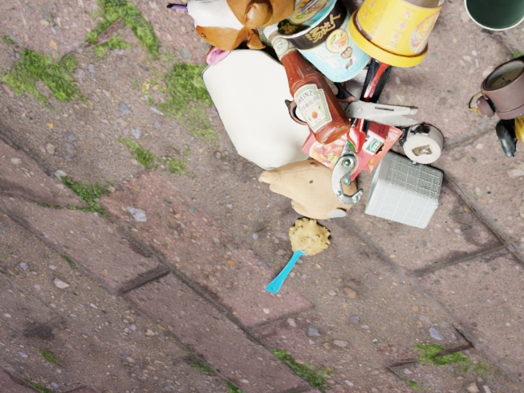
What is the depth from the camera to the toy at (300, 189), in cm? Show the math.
Edges: (284, 165), (343, 216)
Actual span across the view ~ 13.6 cm
Span in the image = sqrt((343 - 284)**2 + (216 - 165)**2) = 78 px
Focal length ~ 740 px
Depth = focal length * actual span / span in the image = 740 * 13.6 / 78 = 129.0 cm
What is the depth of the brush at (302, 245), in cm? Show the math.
Edges: (307, 217), (275, 294)
Actual span across the view ~ 16.9 cm
Span in the image = sqrt((307 - 275)**2 + (294 - 217)**2) = 83 px
Depth = focal length * actual span / span in the image = 740 * 16.9 / 83 = 150.7 cm
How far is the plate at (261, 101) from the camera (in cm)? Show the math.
Edges: (233, 50), (280, 166)
Actual span across the view ~ 21.4 cm
Span in the image = sqrt((280 - 233)**2 + (166 - 50)**2) = 125 px
Depth = focal length * actual span / span in the image = 740 * 21.4 / 125 = 126.7 cm
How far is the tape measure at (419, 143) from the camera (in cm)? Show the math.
Edges: (399, 141), (444, 141)
Actual span across the view ~ 7.4 cm
Span in the image = 444 - 399 = 45 px
Depth = focal length * actual span / span in the image = 740 * 7.4 / 45 = 121.7 cm
